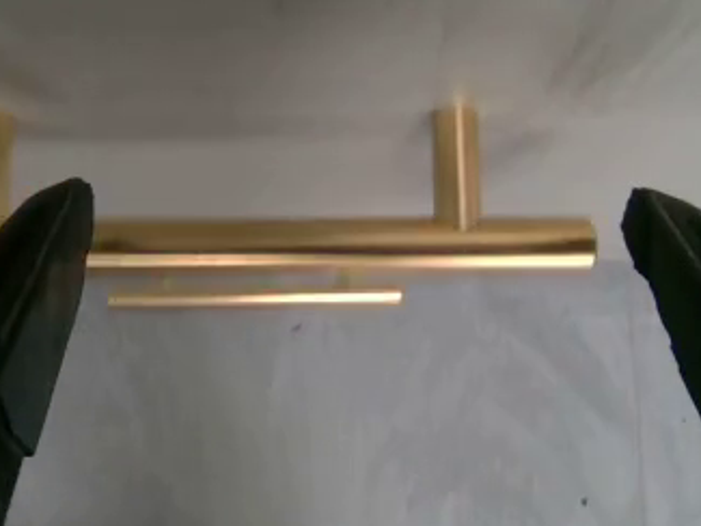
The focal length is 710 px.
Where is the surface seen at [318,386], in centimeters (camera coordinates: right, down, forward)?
(-2.5, 9.2, 52.9)

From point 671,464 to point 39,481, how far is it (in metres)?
0.47

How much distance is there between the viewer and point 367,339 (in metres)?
0.53

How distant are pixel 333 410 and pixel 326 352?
0.141 feet

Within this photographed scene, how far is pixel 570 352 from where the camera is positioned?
21.50 inches

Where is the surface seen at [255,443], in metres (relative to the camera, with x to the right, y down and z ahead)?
(-0.071, 0.132, 0.523)

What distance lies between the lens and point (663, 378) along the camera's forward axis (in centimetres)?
55.2

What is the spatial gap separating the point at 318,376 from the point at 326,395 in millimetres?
16

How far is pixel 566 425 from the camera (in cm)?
54.4

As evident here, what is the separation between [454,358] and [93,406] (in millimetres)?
269

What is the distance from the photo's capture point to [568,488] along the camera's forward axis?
21.38 inches

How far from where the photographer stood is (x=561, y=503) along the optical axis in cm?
54.2

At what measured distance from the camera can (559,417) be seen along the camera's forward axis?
0.54 m

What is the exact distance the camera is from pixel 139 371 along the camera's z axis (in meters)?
0.52

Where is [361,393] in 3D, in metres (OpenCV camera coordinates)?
(0.007, 0.097, 0.531)

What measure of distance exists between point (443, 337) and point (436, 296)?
0.102 ft

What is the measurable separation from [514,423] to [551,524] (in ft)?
0.26

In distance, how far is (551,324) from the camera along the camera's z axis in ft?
1.79
